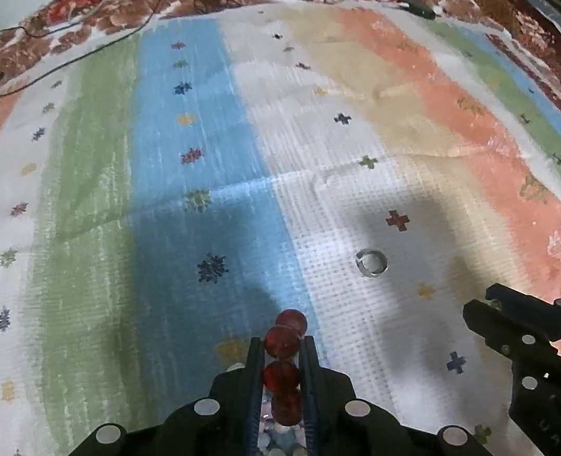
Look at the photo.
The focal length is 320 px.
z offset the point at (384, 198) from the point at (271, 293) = 4.2 centimetres.
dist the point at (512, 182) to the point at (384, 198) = 16.7 centimetres.
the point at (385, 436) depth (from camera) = 5.9 centimetres.
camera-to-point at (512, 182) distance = 27.3 centimetres.
